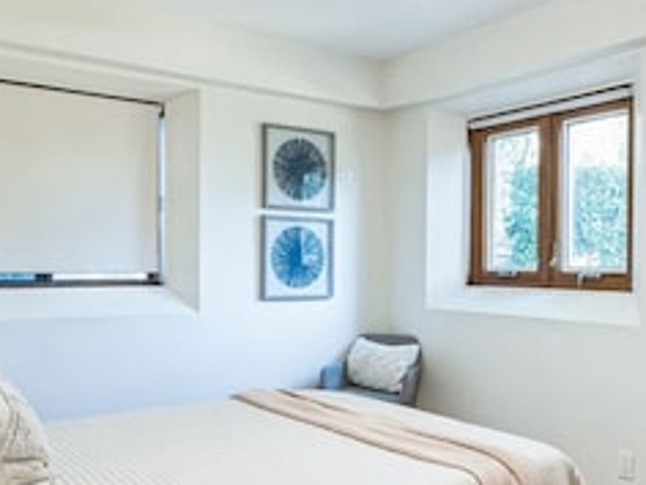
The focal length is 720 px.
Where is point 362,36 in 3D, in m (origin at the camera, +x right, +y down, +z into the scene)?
(0.25, -1.14, 4.06)

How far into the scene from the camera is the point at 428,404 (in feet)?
14.2

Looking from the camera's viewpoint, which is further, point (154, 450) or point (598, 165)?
point (598, 165)

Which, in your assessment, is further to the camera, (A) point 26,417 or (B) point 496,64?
(B) point 496,64

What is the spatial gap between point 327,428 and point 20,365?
1722 millimetres

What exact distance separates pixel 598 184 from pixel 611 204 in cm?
15

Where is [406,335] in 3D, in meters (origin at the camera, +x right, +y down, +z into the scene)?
(0.54, 0.58, 4.41)

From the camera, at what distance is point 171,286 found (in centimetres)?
413

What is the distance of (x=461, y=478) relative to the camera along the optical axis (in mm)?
1950

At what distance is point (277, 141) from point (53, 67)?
1202mm

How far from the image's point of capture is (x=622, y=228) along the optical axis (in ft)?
11.5

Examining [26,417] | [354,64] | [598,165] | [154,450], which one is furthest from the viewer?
[354,64]

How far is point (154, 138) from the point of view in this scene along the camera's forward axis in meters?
4.18

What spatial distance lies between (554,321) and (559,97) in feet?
4.03

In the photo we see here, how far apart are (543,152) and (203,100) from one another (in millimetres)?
1888

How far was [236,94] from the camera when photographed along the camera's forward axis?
408cm

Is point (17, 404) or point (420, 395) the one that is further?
point (420, 395)

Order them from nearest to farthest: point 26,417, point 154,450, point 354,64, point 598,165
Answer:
point 26,417
point 154,450
point 598,165
point 354,64

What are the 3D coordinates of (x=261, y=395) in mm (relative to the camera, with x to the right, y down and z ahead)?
(-244, 668, 3139)

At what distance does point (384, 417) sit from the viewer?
261 centimetres

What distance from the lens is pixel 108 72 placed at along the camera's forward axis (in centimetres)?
368

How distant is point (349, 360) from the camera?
4339 millimetres

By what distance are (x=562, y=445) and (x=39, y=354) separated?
2.58 meters
